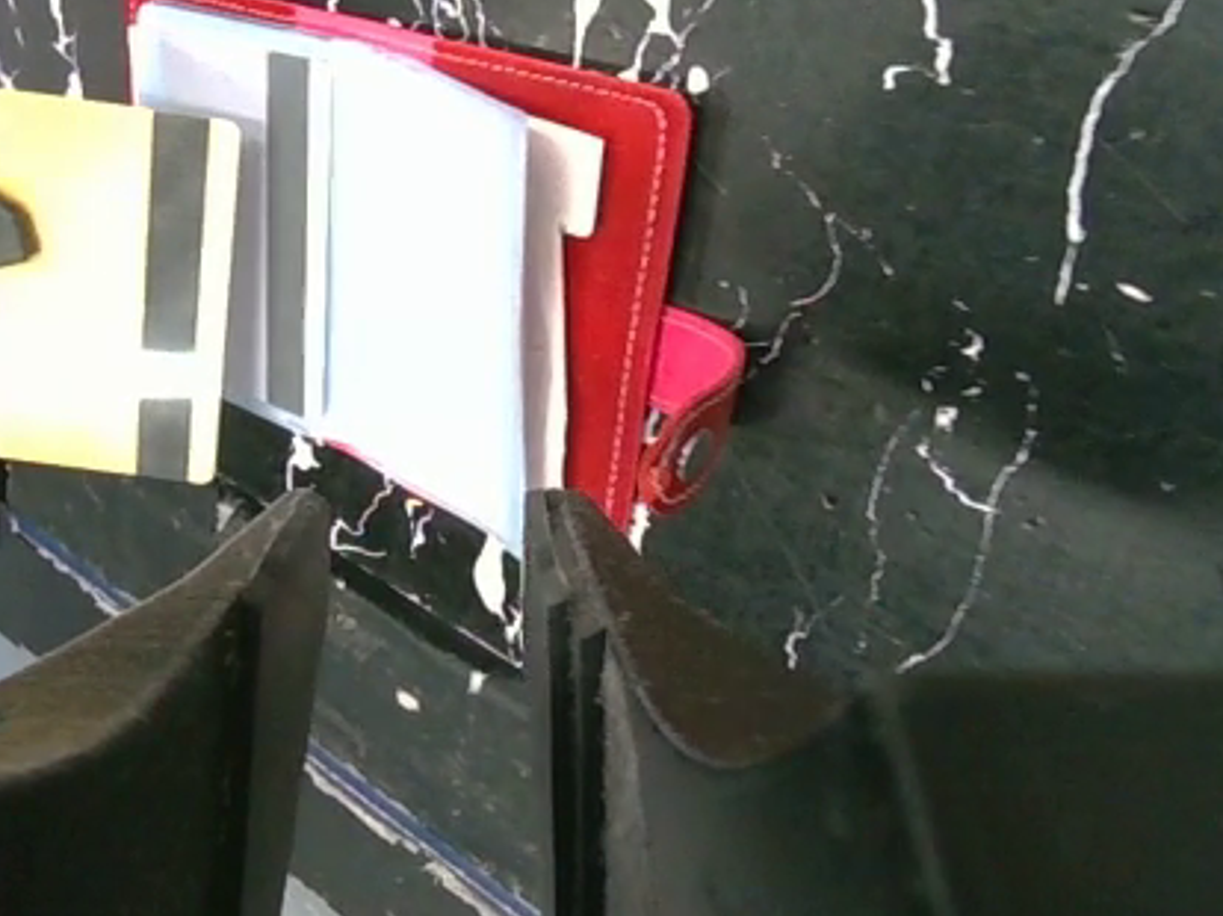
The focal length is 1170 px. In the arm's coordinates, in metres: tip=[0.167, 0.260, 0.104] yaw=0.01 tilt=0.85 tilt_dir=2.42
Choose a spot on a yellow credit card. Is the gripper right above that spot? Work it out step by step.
Yellow credit card: pixel (116, 285)
Spot straight below the gripper: (736, 346)
Error right in the picture ≈ -0.128 m
Error up in the picture ≈ -0.004 m
Picture right, in the arm's axes = (cos(yaw), sin(yaw)) = (cos(0.01), sin(0.01)) = (1.000, 0.010)
Picture up, in the arm's axes = (-sin(yaw), cos(yaw)) = (-0.010, 1.000)
Move = error right · picture right + error up · picture up = -0.128 · (1.000, 0.010) + (-0.004) · (-0.010, 1.000) = (-0.128, -0.005) m
New position = tip + move = (0.167, 0.260) + (-0.128, -0.005) = (0.039, 0.255) m
Length of the move = √((-0.128)² + (-0.005)²) = 0.128 m
Lined up (within 0.02 m)? 0.128 ≥ 0.02, so no
